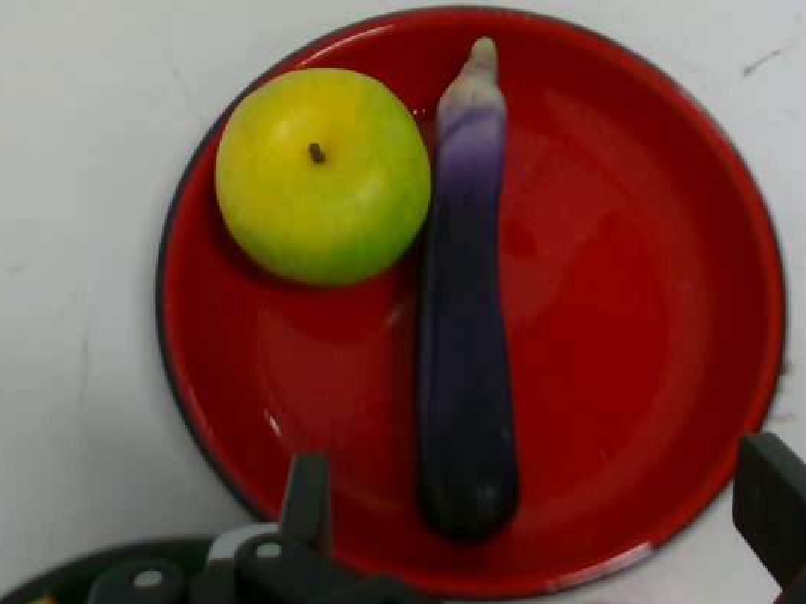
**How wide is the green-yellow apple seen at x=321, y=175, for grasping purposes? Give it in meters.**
approx. 0.078 m

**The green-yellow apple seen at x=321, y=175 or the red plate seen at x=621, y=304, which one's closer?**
the green-yellow apple

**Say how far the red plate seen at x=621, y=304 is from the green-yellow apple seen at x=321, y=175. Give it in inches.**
approx. 5.4 in

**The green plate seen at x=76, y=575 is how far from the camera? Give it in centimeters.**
approx. 30.8 cm

